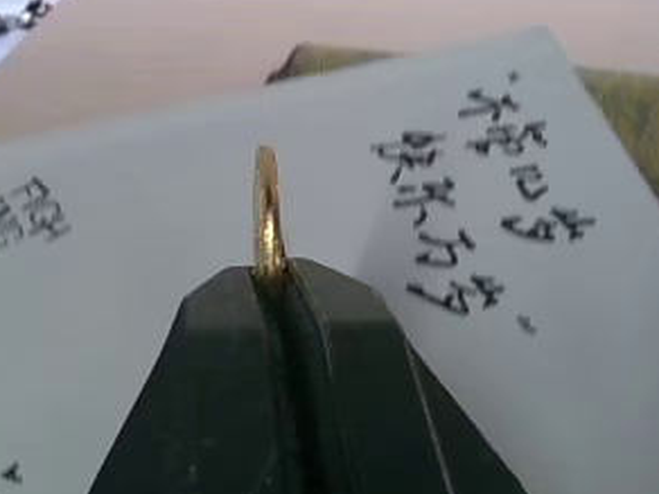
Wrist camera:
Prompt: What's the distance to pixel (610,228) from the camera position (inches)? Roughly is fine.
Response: approximately 5 inches

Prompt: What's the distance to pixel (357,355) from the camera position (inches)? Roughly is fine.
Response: approximately 3 inches

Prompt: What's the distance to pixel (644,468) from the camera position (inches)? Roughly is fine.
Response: approximately 4 inches

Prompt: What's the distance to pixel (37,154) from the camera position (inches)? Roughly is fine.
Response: approximately 6 inches

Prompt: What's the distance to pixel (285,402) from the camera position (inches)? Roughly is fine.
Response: approximately 3 inches

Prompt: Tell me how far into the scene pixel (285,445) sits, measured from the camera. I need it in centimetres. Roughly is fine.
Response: approximately 6 centimetres

